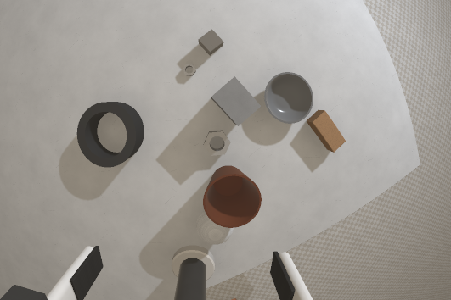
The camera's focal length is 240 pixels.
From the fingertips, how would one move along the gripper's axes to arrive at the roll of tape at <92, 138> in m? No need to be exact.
Left by 0.19 metres, then up by 0.04 metres, then forward by 0.29 metres
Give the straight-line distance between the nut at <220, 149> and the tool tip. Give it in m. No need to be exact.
0.30 metres
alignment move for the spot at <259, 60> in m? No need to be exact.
Right by 0.10 metres, then up by 0.16 metres
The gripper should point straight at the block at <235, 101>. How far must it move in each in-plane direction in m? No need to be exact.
Right by 0.05 metres, then up by 0.09 metres
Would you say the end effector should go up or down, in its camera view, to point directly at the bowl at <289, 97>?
Up
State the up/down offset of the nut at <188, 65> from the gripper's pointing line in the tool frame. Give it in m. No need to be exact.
Up by 0.15 metres
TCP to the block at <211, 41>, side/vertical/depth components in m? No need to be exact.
Right by 0.02 metres, then up by 0.18 metres, then forward by 0.28 metres
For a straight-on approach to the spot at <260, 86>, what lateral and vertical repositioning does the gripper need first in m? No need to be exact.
Right by 0.10 metres, then up by 0.12 metres
